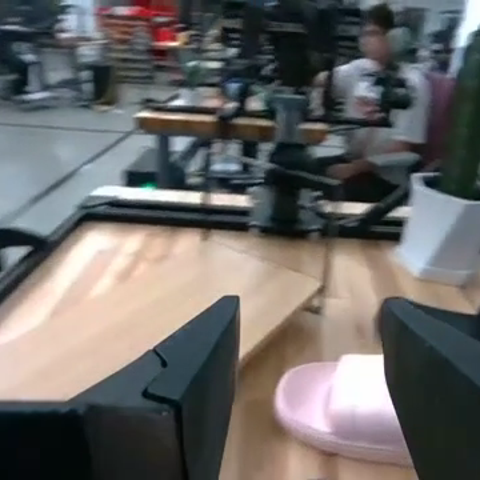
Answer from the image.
Query: The pink slide at (335, 412) — how far ahead of the fingertips along the approach axis?
Result: 208 mm
Query: From the wrist cam's point of view, where is the pink slide at (335, 412) relative to the gripper's aim, horizontally and vertically?
Result: right 40 mm and down 213 mm
